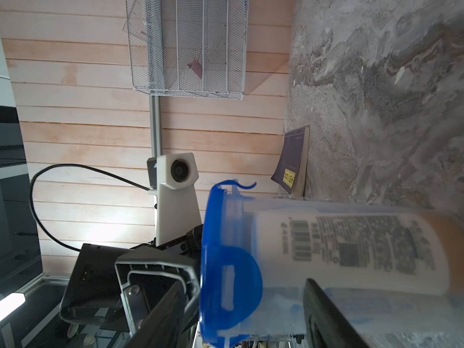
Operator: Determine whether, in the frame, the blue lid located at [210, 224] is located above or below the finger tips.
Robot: above
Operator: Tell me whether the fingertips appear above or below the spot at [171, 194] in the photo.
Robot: below
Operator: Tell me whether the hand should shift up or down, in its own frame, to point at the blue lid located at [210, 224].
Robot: up
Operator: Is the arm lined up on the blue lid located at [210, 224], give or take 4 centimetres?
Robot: yes
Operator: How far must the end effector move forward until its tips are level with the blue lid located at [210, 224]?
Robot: 1.8 centimetres
